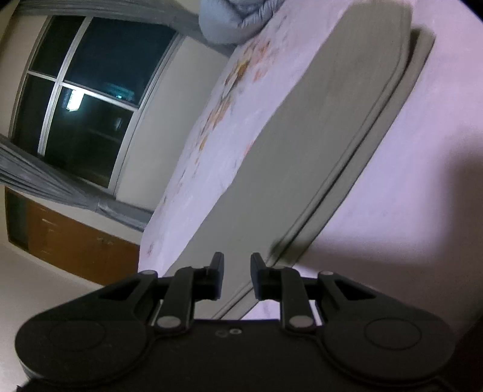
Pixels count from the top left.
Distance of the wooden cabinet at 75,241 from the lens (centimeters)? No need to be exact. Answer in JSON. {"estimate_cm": 193}
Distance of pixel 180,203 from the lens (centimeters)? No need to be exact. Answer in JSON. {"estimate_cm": 67}
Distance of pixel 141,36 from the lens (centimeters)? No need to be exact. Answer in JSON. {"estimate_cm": 132}
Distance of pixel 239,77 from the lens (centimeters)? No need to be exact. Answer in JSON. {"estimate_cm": 59}
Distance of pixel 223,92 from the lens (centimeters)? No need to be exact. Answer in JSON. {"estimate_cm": 71}
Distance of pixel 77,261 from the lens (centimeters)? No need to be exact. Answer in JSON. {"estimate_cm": 205}
